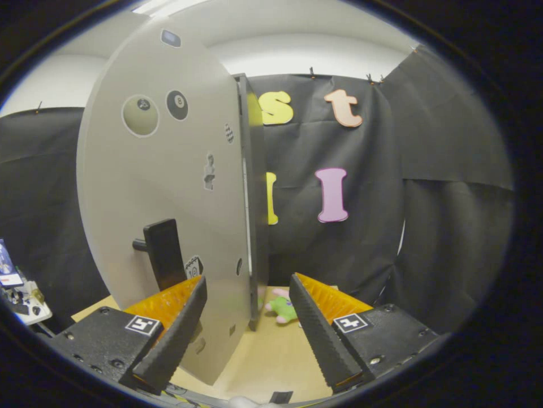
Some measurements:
Q: camera-to-surface at (339, 148) minus camera-to-surface at (231, 120)? Reply in plain English.
A: 521 mm.
